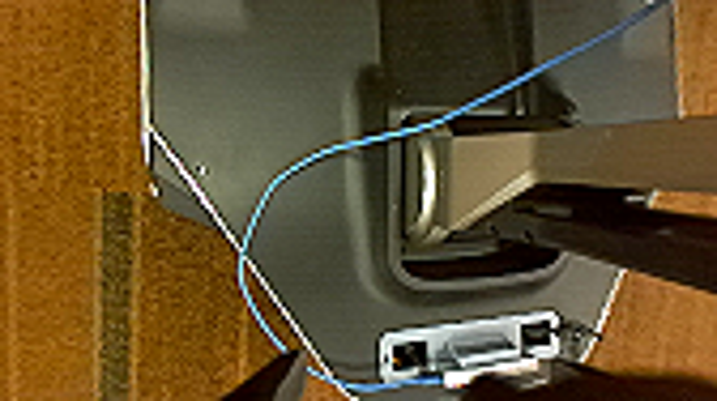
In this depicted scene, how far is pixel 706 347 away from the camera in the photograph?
39.96 inches

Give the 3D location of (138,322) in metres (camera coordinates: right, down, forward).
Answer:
(-0.369, 0.204, 0.650)

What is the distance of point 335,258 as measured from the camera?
384mm

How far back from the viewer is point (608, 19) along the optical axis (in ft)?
1.600

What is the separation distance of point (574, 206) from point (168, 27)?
367mm

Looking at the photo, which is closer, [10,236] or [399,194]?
[399,194]

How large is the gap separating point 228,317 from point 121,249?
209 millimetres

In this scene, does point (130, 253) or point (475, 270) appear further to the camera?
point (130, 253)

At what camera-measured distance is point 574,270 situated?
1.544 ft

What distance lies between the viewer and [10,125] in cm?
57.8

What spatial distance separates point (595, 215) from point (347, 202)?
213mm

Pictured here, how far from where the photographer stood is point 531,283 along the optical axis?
1.485ft

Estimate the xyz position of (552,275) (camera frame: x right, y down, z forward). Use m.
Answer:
(0.232, 0.089, 0.461)

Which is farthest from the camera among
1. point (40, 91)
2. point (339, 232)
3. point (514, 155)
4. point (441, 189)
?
point (40, 91)

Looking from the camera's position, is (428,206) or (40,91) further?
(40,91)

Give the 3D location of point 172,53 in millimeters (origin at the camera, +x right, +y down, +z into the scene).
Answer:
(-169, -135, 353)

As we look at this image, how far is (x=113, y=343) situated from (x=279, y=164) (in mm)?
511

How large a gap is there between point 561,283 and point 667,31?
36.5 cm

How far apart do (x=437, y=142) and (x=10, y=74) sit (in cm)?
64.7

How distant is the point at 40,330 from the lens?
0.618 metres

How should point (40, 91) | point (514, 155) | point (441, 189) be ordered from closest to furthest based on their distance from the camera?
point (514, 155)
point (441, 189)
point (40, 91)

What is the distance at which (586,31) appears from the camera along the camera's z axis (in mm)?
482

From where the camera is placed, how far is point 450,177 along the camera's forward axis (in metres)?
0.300
